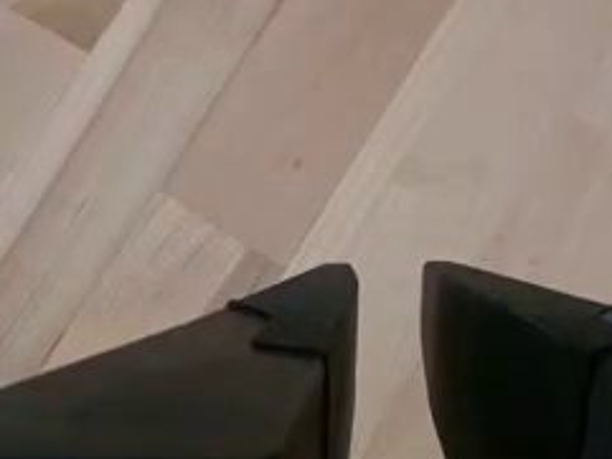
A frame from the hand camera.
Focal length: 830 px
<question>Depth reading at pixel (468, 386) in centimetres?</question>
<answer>8.7</answer>
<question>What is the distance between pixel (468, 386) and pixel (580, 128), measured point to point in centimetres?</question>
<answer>17.0</answer>
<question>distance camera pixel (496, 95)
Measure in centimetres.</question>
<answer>24.4</answer>
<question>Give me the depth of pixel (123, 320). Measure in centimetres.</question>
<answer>24.4</answer>
